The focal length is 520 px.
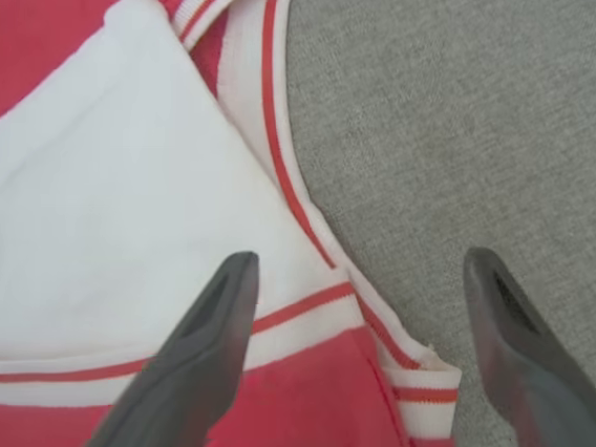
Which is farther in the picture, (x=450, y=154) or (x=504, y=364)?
(x=450, y=154)

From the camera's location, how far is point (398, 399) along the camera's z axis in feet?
0.443

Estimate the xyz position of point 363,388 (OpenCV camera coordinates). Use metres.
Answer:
(0.017, 0.044, 0.135)

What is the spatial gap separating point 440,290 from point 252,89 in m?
0.090

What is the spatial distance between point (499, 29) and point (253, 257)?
0.107m

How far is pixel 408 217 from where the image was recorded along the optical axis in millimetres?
150

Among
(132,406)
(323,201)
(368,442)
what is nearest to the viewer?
(132,406)

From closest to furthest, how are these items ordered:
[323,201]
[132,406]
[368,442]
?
[132,406] < [368,442] < [323,201]

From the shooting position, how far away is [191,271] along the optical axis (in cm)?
16.8

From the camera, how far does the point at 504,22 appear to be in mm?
153

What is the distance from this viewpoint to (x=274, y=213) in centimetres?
15.7

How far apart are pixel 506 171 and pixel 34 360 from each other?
0.516 ft

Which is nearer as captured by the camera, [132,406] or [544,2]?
[132,406]

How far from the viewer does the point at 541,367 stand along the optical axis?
7.4cm

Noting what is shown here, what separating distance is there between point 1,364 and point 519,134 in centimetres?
17.4

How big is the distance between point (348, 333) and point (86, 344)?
0.088 metres

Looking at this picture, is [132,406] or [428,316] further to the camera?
[428,316]

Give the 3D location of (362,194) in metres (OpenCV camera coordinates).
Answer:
(0.020, -0.009, 0.156)

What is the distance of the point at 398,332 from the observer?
0.143m

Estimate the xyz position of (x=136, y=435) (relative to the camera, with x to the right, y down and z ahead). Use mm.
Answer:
(-21, 28, 70)

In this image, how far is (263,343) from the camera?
5.90 inches

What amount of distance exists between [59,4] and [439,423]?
7.84 inches

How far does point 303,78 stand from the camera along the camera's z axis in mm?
172
